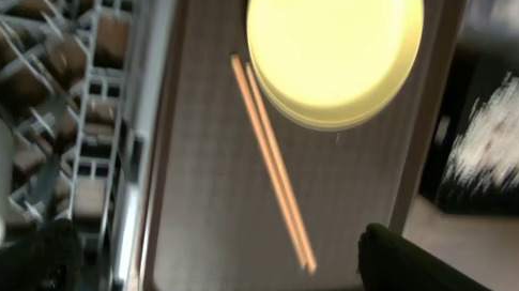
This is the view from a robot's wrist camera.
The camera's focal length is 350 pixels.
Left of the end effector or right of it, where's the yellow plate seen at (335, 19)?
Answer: right
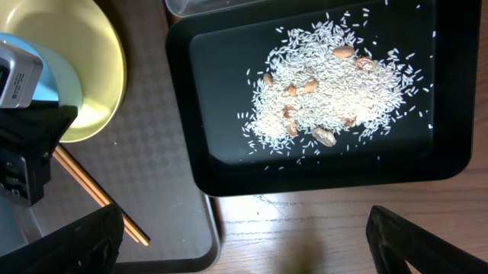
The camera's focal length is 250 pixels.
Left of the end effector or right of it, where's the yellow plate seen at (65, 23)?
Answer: left
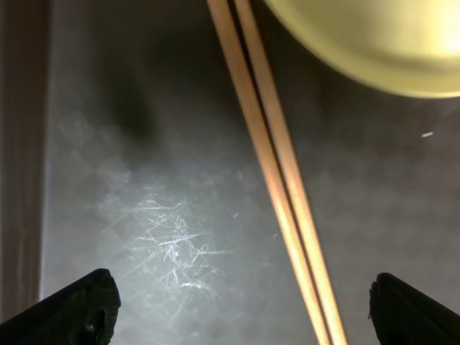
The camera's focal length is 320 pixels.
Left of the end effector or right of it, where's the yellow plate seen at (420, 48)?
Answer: right
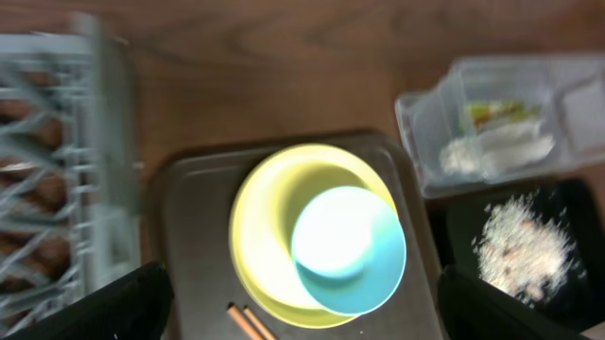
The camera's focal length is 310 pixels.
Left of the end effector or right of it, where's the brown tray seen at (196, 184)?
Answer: left
